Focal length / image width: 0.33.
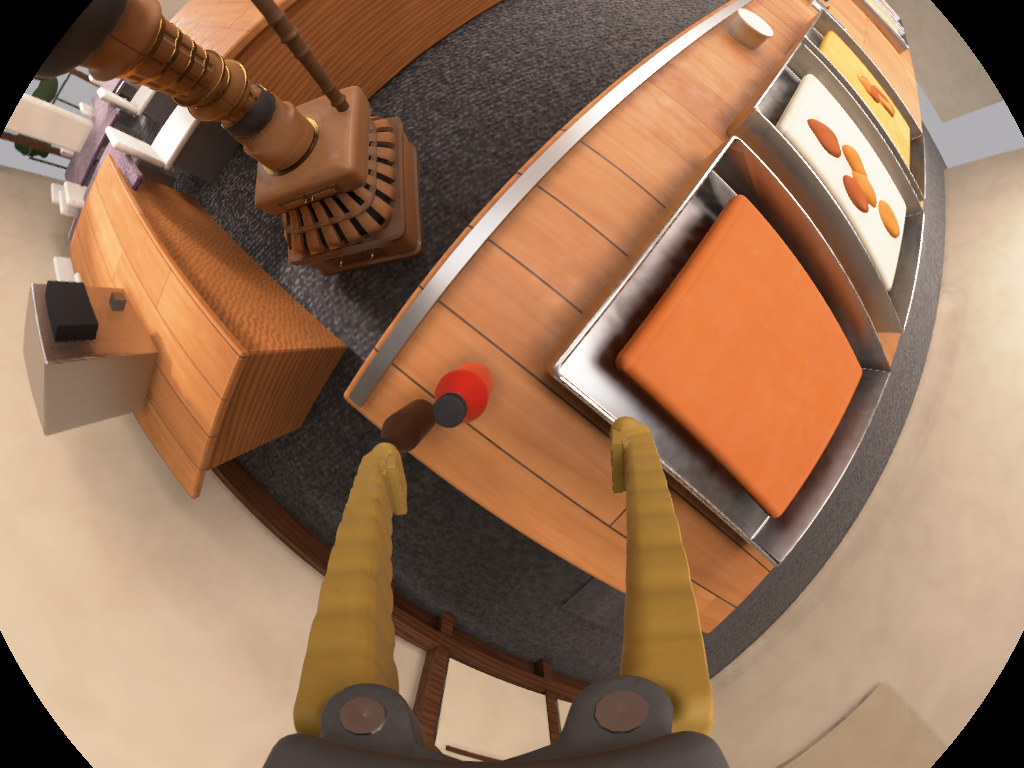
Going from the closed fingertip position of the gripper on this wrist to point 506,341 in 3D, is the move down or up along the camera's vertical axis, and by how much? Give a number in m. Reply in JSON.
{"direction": "up", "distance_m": 0.125}

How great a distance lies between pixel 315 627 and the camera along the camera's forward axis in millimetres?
62

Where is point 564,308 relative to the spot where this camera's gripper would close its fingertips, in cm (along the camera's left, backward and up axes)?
(-9.6, -35.6, 18.3)

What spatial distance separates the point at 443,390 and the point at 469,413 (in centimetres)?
4.1

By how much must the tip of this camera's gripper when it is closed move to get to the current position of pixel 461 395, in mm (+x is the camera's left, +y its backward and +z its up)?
(52, -148, 38)

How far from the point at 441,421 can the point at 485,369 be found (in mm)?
216

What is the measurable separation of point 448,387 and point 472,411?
0.040 metres

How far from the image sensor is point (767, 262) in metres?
0.476

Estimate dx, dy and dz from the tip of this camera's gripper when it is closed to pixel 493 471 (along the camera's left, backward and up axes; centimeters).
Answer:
(3.0, -39.1, -11.1)

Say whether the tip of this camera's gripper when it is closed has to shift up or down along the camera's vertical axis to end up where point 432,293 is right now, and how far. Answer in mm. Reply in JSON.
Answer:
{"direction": "up", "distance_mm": 206}

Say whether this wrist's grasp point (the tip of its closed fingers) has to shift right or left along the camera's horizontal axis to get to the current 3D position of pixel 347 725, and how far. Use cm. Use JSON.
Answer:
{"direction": "left", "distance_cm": 2.5}

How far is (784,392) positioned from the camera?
506 mm

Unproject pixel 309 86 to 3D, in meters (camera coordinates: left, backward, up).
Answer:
(0.881, -0.897, 1.294)

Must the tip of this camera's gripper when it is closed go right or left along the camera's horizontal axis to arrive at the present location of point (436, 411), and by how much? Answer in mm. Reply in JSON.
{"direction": "left", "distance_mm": 72}

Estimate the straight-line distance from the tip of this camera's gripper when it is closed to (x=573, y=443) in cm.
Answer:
40.7

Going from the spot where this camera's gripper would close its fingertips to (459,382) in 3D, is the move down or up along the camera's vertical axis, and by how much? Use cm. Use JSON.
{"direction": "up", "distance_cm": 5.3}

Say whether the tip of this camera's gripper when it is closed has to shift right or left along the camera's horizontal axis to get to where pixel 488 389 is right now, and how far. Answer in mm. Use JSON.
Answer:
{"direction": "left", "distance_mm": 27}

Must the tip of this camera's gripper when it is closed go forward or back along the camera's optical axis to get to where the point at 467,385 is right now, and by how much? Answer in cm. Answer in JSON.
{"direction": "forward", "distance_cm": 17.2}

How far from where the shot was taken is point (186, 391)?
67.2 cm

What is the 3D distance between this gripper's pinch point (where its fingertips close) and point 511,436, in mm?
385
